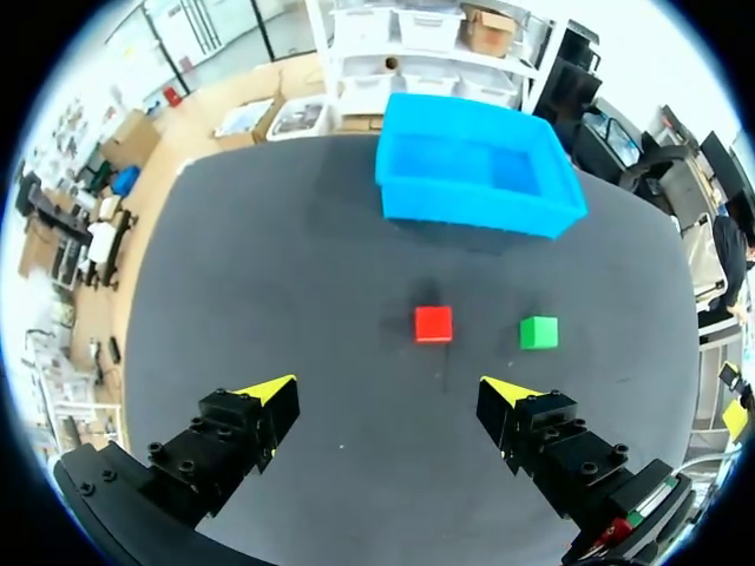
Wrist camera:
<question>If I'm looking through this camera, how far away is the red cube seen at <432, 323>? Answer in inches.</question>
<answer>8.3 inches.</answer>
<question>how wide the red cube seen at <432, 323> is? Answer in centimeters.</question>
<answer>3.3 centimeters.</answer>
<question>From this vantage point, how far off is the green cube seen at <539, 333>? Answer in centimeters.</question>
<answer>20.6 centimeters.</answer>
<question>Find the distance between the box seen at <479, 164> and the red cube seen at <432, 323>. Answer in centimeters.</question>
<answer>23.4 centimeters.</answer>
